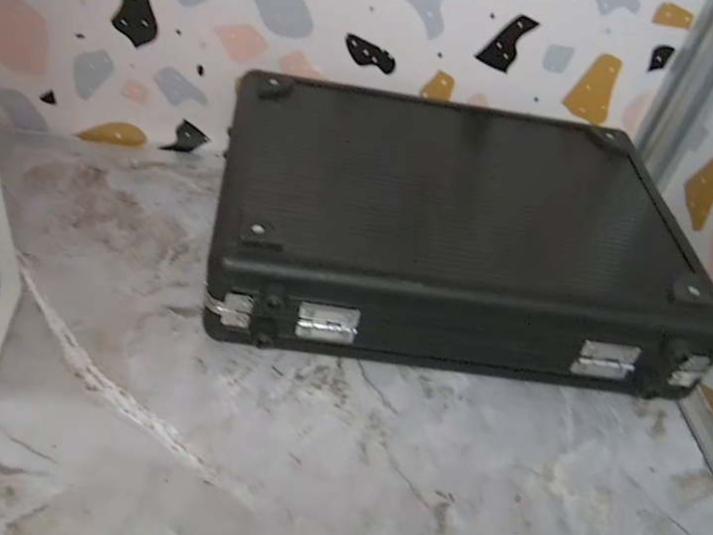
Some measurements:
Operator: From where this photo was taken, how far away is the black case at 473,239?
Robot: 38.5 cm.
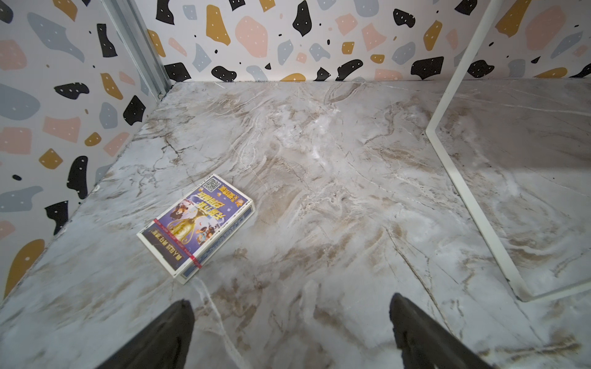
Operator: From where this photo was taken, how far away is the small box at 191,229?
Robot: 18.2 cm.
